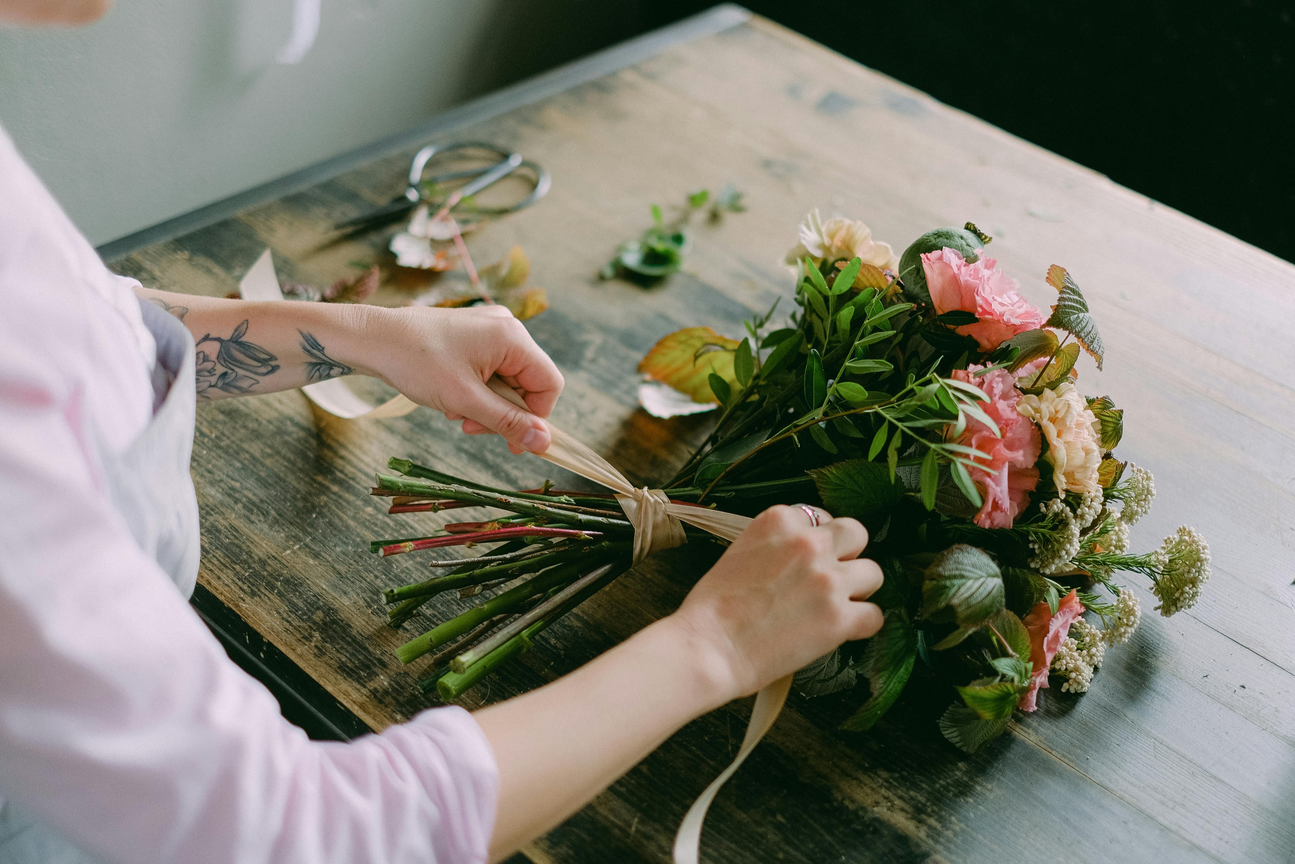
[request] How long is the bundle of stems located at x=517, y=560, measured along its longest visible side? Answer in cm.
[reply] 24.3 centimetres
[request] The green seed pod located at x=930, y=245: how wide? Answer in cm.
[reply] 4.9 centimetres
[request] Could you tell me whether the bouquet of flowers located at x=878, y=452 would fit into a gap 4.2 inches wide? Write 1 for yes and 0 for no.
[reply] 0
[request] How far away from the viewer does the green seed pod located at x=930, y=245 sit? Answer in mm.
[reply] 578 millimetres
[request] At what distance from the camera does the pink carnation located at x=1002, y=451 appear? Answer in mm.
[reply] 509 millimetres
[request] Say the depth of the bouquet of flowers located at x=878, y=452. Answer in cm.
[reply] 52.7 centimetres
